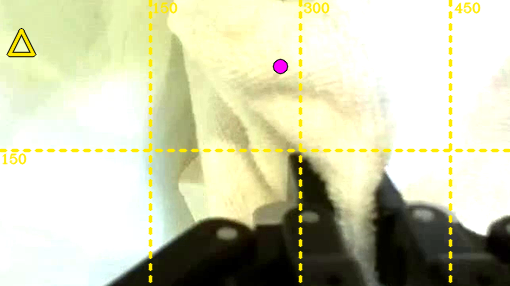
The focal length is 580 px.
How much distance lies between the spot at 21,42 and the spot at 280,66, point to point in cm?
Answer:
About 20.6 cm.
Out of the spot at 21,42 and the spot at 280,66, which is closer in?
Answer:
The spot at 280,66.
